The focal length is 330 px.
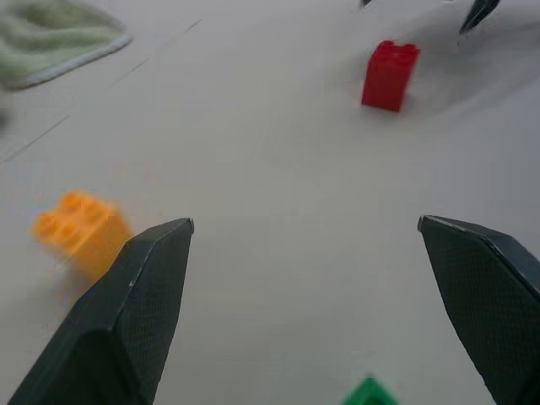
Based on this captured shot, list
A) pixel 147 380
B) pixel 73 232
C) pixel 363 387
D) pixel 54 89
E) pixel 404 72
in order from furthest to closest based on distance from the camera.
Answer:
pixel 54 89 > pixel 404 72 > pixel 73 232 > pixel 363 387 > pixel 147 380

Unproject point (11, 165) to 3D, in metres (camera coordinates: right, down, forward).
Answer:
(-0.203, -0.030, 0.258)

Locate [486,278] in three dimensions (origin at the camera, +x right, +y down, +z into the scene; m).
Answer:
(0.046, 0.016, 0.070)

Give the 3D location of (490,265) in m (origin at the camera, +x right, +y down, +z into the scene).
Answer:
(0.047, 0.013, 0.069)

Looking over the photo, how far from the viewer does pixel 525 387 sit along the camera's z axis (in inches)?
2.40

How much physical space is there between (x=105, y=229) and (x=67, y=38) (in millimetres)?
343

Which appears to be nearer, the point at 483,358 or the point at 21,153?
the point at 483,358

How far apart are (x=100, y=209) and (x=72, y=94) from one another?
0.224 meters

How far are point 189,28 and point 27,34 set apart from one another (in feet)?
0.577

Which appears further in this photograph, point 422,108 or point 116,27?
point 116,27

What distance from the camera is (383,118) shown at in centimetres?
25.3

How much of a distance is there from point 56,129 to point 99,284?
11.10 inches

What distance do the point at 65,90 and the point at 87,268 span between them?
25.0cm

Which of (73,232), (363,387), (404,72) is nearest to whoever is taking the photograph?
(363,387)

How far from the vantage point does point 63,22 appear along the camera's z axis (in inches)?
15.99

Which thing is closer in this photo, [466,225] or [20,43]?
[466,225]

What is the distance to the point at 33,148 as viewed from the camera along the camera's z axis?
270 mm

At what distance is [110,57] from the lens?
0.369m

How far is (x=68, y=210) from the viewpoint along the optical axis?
0.169m

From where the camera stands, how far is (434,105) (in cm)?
25.8

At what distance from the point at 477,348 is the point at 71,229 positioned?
0.169 m

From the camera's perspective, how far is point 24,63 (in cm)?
34.3

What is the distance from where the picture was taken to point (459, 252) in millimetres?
81
